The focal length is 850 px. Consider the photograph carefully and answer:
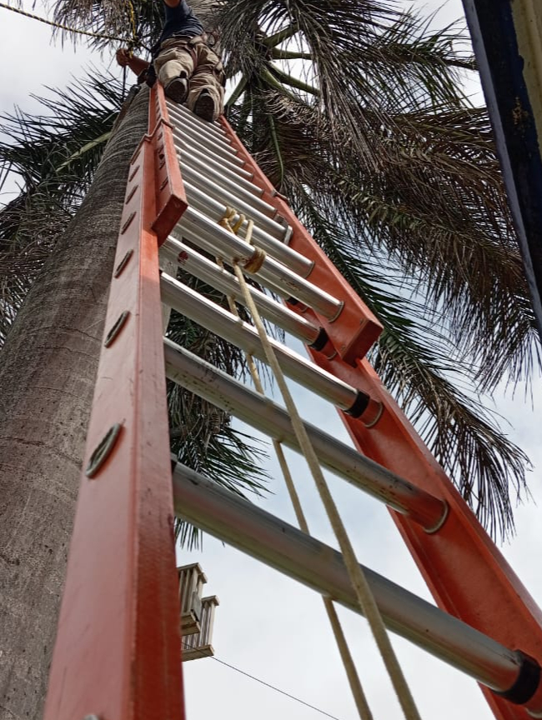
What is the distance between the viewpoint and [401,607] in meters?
1.09

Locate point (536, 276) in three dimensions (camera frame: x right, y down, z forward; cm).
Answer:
(36, -11, 117)

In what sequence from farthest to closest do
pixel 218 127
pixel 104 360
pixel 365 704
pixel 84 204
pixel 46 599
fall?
pixel 218 127
pixel 84 204
pixel 46 599
pixel 104 360
pixel 365 704

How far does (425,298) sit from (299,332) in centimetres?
407

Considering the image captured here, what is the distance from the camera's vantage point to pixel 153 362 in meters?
1.13

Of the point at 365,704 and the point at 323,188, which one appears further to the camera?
the point at 323,188

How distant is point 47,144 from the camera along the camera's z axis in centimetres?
601

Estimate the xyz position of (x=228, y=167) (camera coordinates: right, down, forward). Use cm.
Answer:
(-17, -77, 340)

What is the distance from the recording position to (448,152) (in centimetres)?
557

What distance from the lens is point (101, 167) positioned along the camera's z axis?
3.54 meters

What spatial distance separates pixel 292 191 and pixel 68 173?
1.70 m

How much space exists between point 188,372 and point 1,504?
563 mm

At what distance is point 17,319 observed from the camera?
255 cm

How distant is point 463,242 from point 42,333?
3.95 meters

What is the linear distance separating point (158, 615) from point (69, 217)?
4945 mm

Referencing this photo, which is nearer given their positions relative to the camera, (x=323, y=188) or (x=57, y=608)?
(x=57, y=608)

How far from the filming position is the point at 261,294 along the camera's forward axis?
2205mm

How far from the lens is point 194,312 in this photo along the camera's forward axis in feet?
5.74

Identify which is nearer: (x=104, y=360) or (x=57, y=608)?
(x=104, y=360)

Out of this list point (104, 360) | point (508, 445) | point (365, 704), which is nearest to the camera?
point (365, 704)

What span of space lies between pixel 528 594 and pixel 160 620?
76 centimetres

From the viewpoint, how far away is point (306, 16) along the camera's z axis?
15.5 ft

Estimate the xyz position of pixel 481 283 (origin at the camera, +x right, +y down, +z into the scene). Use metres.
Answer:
(1.41, -0.51, 5.77)
